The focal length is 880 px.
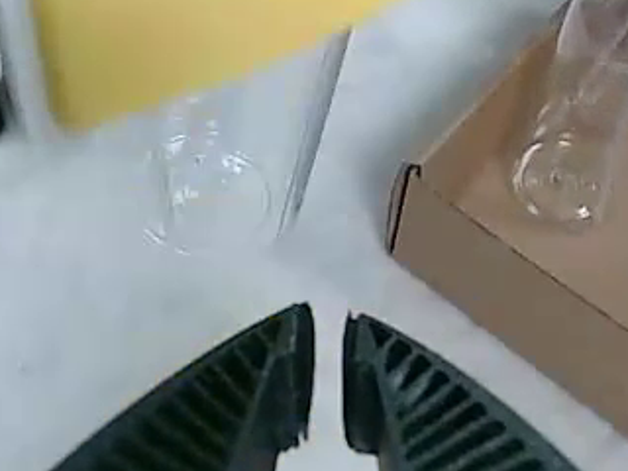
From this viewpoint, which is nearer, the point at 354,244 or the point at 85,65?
the point at 85,65

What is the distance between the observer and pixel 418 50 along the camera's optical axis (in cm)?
39.1

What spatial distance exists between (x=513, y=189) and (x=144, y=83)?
9.19 inches

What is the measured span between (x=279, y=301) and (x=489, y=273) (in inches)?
2.98

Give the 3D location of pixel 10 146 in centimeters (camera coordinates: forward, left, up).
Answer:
(13.7, 4.6, 1.4)

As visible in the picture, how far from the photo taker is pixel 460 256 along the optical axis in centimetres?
29.4

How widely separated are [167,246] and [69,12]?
0.207m

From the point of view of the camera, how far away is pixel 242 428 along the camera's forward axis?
10.9cm

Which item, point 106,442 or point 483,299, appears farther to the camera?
point 483,299

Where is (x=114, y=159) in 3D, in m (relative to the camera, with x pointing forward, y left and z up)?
(0.345, 0.076, 0.029)

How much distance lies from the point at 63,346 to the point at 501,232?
0.162m

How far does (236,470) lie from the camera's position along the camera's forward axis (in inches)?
4.05

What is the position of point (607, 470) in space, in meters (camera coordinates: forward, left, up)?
(0.281, -0.094, -0.075)

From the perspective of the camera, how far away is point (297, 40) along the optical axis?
13.8 cm

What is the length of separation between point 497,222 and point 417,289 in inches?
1.76

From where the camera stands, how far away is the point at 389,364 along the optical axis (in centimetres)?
12.1

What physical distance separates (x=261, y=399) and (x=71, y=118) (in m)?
0.050

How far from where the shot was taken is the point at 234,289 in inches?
12.47

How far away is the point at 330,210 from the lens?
13.35 inches

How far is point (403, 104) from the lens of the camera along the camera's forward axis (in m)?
0.372

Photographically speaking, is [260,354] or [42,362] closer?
[260,354]
